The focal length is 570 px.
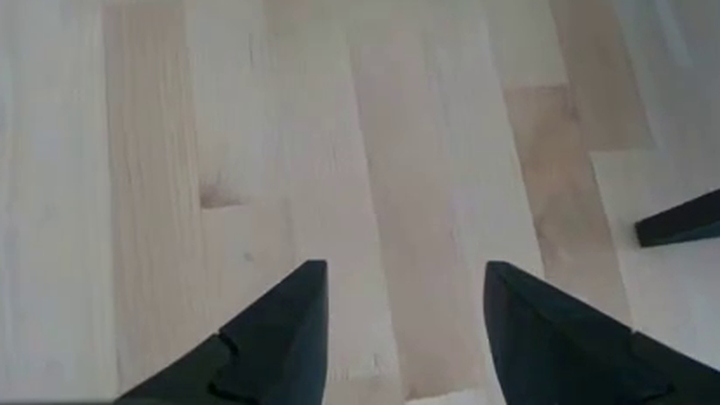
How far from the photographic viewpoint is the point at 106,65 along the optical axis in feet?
1.044

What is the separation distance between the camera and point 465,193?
33.1 centimetres

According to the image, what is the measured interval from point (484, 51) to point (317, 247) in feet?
0.543

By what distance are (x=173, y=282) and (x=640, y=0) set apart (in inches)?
14.03

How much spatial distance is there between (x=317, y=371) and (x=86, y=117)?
0.889ft

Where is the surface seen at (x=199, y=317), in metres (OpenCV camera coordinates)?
(-0.083, 0.059, 0.292)

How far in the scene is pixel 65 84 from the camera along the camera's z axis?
31.2 centimetres

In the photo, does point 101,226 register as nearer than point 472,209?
Yes

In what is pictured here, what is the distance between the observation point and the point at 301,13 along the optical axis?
13.59 inches

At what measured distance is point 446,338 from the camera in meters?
0.309

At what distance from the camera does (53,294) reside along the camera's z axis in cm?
28.4

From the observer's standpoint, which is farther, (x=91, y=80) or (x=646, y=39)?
(x=646, y=39)

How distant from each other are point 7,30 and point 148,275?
163 mm

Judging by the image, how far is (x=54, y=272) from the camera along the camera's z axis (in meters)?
0.287

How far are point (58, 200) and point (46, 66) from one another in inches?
3.09

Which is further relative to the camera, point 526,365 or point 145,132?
point 145,132

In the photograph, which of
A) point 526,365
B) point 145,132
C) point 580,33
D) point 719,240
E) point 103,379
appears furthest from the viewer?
point 580,33

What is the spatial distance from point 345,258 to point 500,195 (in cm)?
10.0

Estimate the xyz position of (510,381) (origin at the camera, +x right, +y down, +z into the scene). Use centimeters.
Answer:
(2.5, 3.0, 9.5)

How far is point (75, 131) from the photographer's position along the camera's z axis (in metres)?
0.306

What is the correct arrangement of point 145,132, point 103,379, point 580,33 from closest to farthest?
point 103,379 → point 145,132 → point 580,33

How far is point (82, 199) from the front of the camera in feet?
0.978

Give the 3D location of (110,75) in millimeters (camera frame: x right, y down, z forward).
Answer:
(-141, -72, 317)
